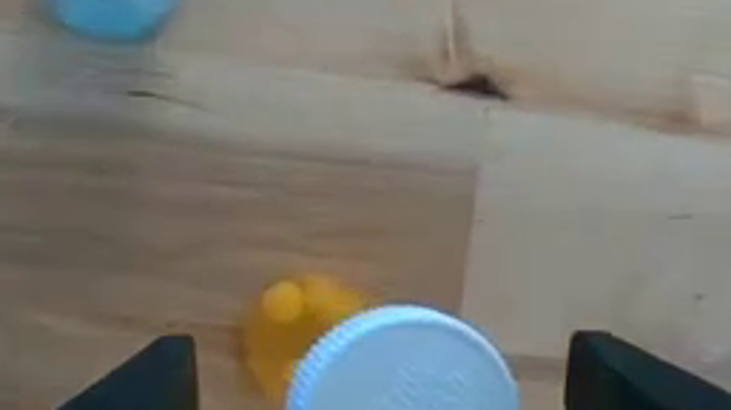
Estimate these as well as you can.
**Report the depth value at the spot at pixel (334,397).
[A] 0.02 meters
[B] 0.10 meters
[C] 0.05 meters
[D] 0.01 meters**
B

**Report the depth value at the spot at pixel (109,135).
[A] 0.15 meters
[B] 0.09 meters**
A

**Report the depth value at the spot at pixel (9,209).
[A] 0.15 meters
[B] 0.27 meters
[C] 0.50 meters
[D] 0.08 meters**
A

**Report the depth value at the spot at pixel (678,303).
[A] 0.18 meters
[B] 0.10 meters**
A

**Report the depth value at the spot at pixel (703,263).
[A] 0.18 meters
[B] 0.36 meters**
A

**Report the depth value at the spot at pixel (490,27).
[A] 0.17 meters
[B] 0.09 meters**
A

**What depth would a depth sensor at the camera report for the spot at pixel (524,172)?
[A] 0.17 meters
[B] 0.32 meters**
A

